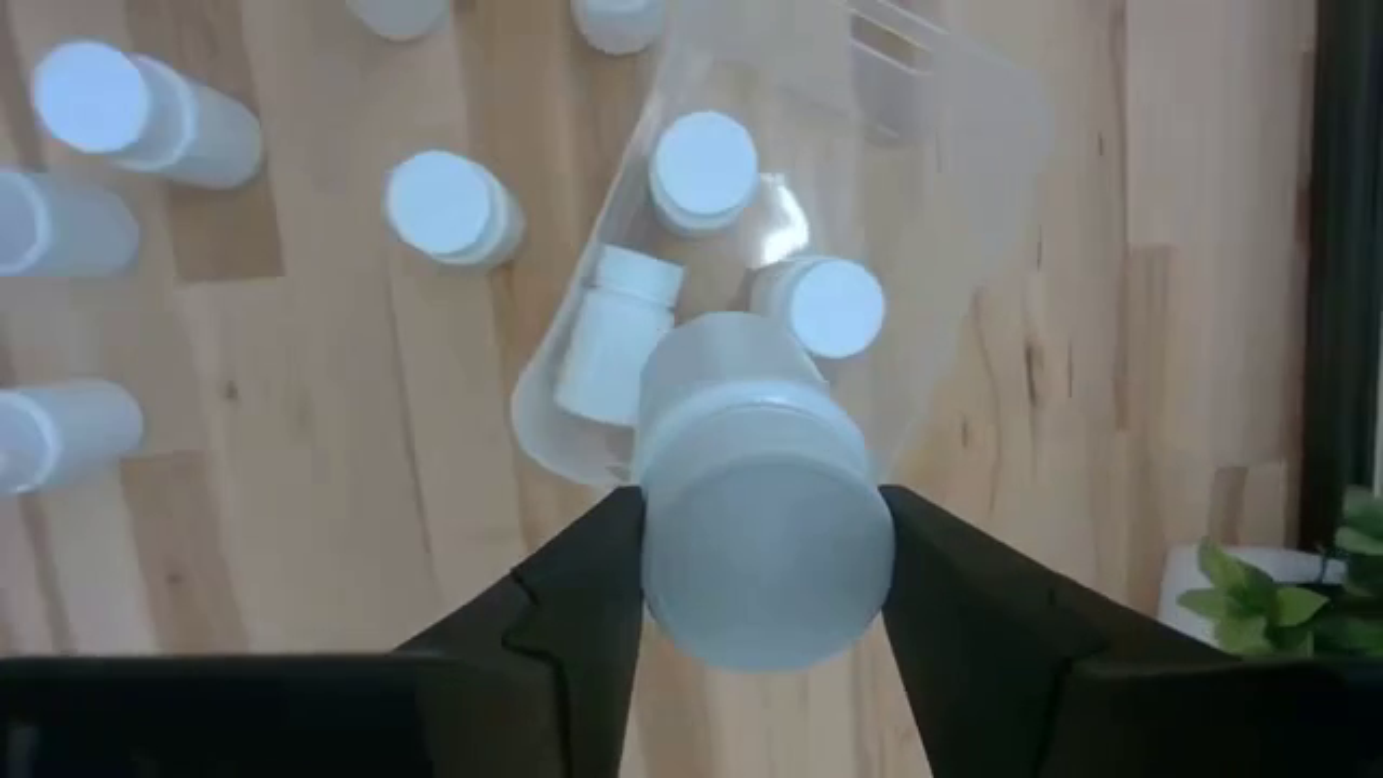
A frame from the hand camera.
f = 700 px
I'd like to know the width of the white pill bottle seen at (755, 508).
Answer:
0.031 meters
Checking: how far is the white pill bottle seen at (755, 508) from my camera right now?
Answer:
0.094 meters
